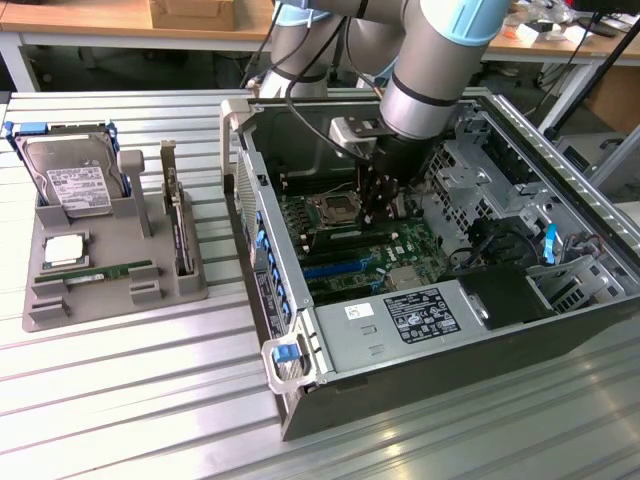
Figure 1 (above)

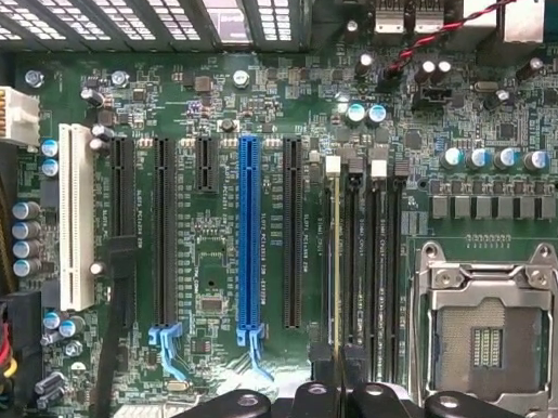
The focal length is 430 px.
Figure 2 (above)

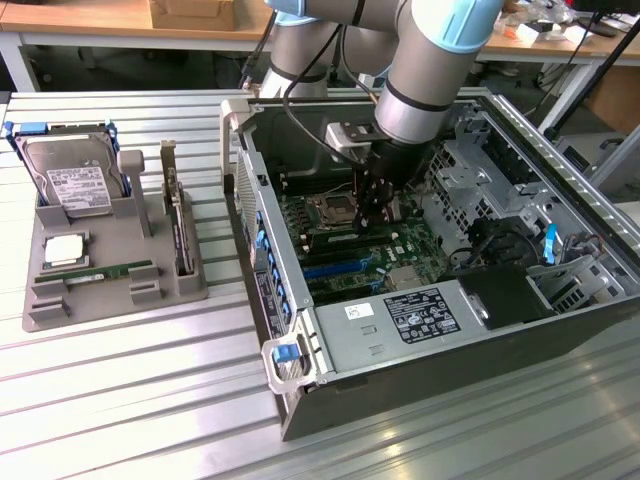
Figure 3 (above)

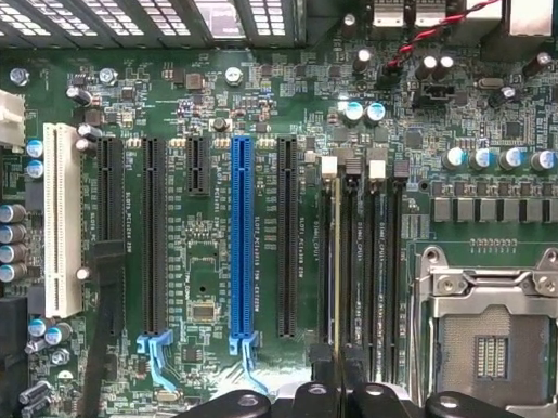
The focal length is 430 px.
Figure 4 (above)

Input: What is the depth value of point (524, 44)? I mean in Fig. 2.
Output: 6.9 inches
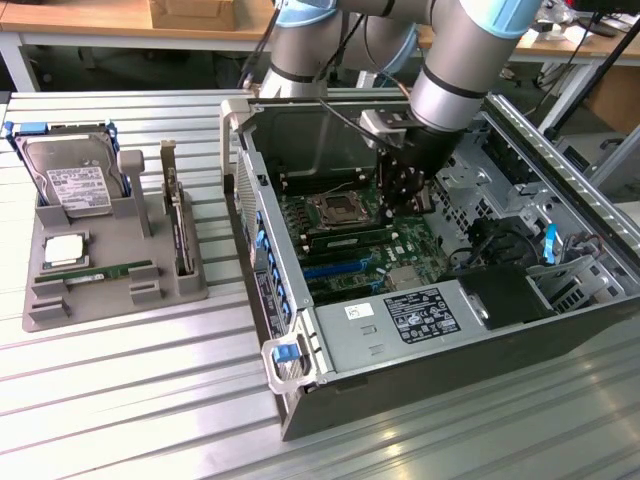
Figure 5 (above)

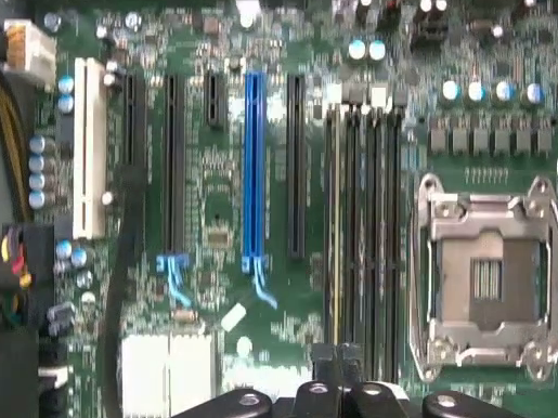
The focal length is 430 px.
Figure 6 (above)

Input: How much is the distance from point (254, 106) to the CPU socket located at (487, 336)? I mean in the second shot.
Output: 6.3 inches
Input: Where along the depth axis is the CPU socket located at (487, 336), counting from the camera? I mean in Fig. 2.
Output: 7.8 inches
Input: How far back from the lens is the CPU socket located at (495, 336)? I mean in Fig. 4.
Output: 7.4 inches
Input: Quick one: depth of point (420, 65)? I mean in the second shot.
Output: 7.7 inches
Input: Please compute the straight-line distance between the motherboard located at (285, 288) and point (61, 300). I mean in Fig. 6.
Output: 4.6 inches
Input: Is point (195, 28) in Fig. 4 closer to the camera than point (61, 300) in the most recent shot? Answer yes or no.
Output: yes
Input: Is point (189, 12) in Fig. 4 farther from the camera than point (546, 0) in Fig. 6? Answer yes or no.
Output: no
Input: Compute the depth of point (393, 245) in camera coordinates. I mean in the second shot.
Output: 8.0 inches
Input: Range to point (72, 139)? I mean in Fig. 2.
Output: 7.9 inches
